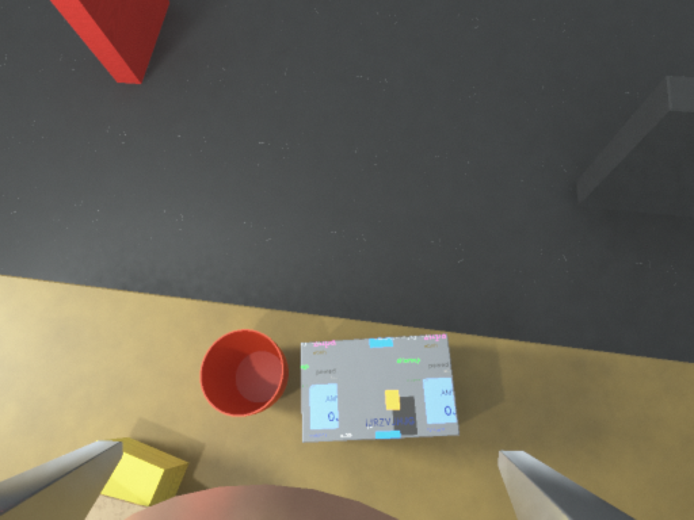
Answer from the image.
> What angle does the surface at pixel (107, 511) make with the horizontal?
24°
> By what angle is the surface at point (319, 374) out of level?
0°
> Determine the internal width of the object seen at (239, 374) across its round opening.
8cm
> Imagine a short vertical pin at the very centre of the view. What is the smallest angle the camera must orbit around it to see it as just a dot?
19°
